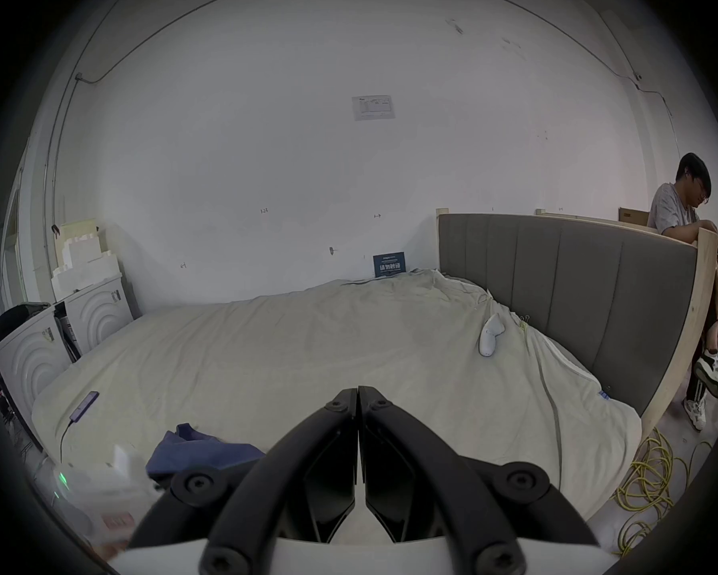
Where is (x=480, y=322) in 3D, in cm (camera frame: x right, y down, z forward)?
(33.3, 9.4, 56.1)

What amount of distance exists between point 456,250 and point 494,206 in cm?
60.2

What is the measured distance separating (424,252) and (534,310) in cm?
83.8

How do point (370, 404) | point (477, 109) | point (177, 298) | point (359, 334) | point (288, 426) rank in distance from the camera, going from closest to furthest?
point (370, 404)
point (288, 426)
point (359, 334)
point (477, 109)
point (177, 298)

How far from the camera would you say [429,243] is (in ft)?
4.096

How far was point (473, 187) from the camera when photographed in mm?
1165

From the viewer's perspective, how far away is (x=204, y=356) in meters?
0.601

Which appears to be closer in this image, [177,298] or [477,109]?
[477,109]

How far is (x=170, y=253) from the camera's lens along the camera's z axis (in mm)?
1146

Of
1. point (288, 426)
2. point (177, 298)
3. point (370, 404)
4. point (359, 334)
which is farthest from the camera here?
point (177, 298)

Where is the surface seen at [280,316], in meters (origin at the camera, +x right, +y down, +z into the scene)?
(-0.313, 0.114, 0.866)

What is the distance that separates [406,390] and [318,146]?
47.14 inches

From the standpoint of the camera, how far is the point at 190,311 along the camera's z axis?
1.079 metres

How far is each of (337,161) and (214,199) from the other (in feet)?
2.430

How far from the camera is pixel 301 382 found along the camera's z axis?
47.4cm

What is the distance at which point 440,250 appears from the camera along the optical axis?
112.9 centimetres

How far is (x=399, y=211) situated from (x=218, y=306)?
1.124 meters

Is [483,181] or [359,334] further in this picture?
[483,181]

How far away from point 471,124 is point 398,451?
157.6 cm

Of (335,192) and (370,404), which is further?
(335,192)

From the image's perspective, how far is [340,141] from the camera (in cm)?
105.8

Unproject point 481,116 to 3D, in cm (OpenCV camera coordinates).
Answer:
(75.7, -106.9, 101.3)

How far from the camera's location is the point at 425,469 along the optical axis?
4.8 centimetres
